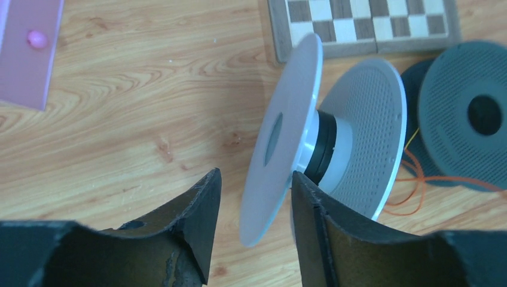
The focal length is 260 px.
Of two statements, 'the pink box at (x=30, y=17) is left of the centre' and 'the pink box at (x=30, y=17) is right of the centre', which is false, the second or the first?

the second

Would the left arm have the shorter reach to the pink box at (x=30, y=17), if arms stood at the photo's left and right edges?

yes

